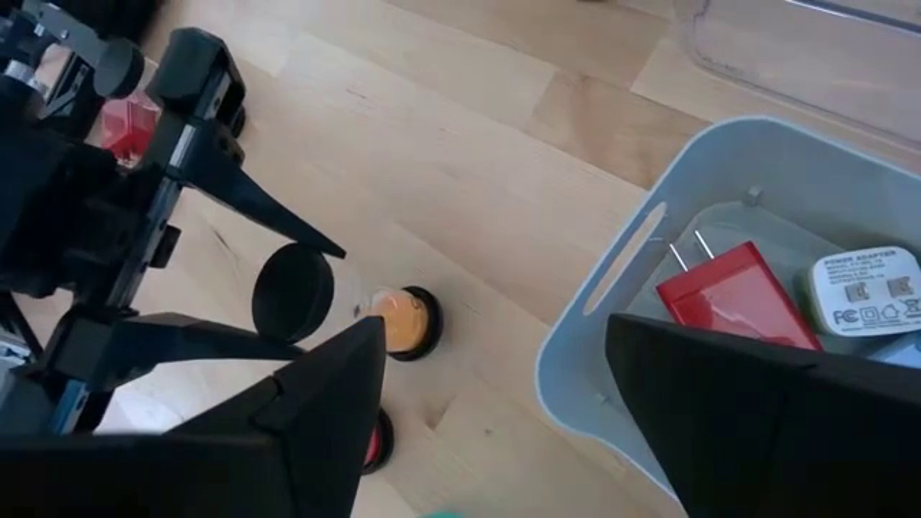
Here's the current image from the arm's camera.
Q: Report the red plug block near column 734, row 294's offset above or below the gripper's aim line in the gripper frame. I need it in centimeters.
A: down 3.1 cm
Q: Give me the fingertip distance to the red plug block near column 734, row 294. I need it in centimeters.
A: 14.5 cm
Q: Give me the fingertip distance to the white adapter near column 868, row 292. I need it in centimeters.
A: 15.5 cm
